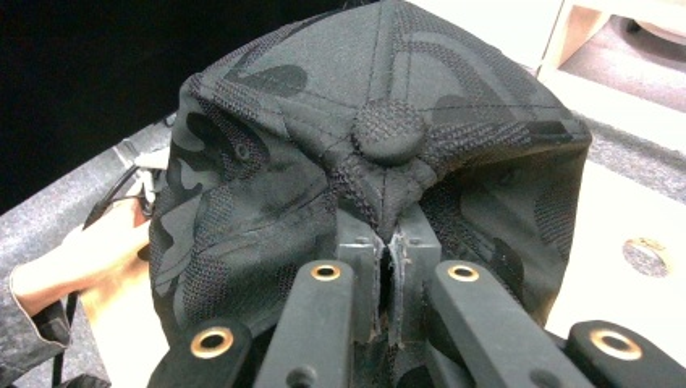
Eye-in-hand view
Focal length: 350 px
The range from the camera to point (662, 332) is 34.2 cm.
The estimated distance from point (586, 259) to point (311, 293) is 43.7 cm.
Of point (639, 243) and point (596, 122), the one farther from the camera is point (596, 122).
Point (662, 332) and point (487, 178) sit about 37.8 cm from each other.
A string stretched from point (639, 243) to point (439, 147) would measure 44.4 cm.
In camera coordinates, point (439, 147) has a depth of 9.2 cm.
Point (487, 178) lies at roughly 11.3 cm from the camera.
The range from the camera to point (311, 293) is 6.6 cm.
